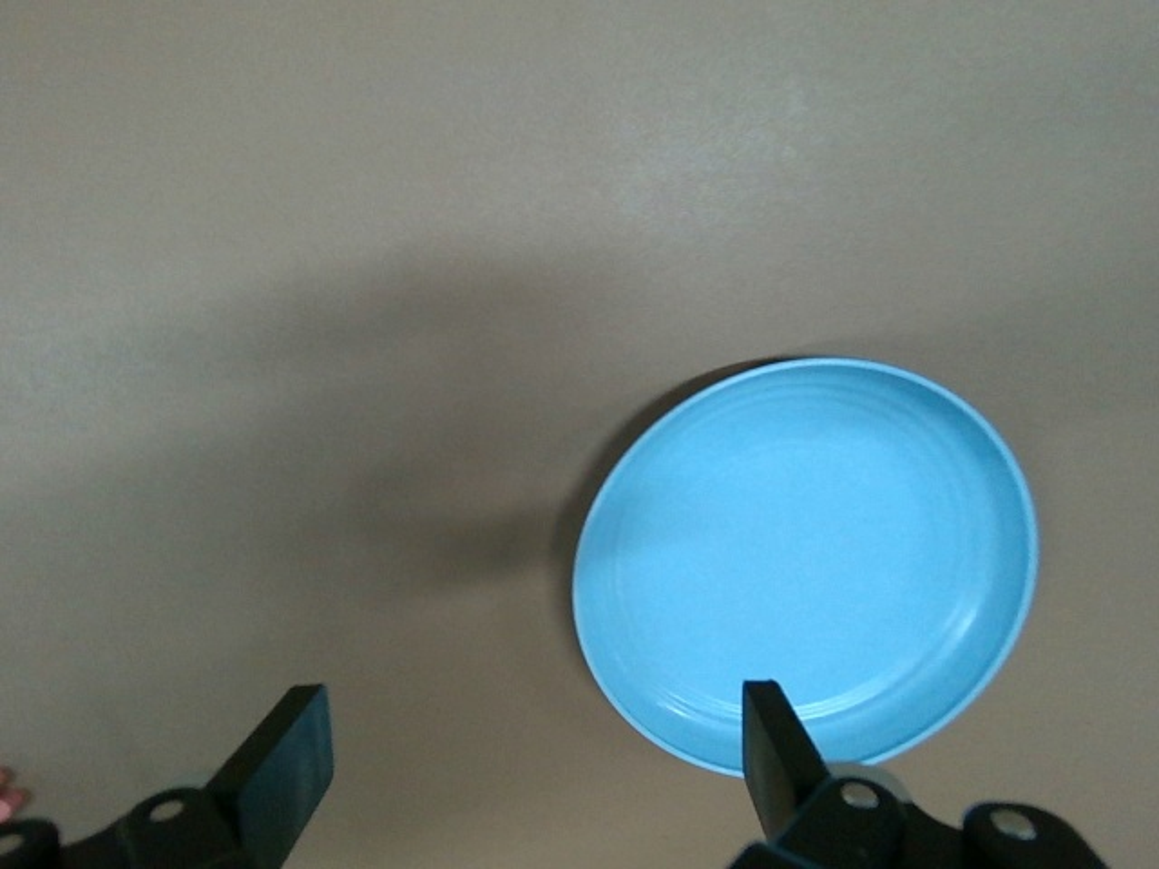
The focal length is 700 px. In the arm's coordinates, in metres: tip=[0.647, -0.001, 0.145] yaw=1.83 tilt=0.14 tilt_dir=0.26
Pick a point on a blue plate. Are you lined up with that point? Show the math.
Blue plate: at (819, 529)
Spot straight below the gripper: (555, 486)
Gap right in the picture ≈ 0.118 m
Gap up in the picture ≈ -0.021 m
Picture right, in the arm's axes = (cos(yaw), sin(yaw)) = (cos(1.83), sin(1.83)) = (-0.256, 0.967)
Picture up, in the arm's axes = (-sin(yaw), cos(yaw)) = (-0.967, -0.256)
Move = gap right · picture right + gap up · picture up = 0.118 · (-0.256, 0.967) + (-0.021) · (-0.967, -0.256) = (-0.010, 0.119) m
Target = tip + move = (0.647, -0.001) + (-0.010, 0.119) = (0.637, 0.118) m
Distance to move = √((-0.010)² + 0.119²) = 0.119 m
Lined up (within 0.02 m)? 0.119 ≥ 0.02, so no
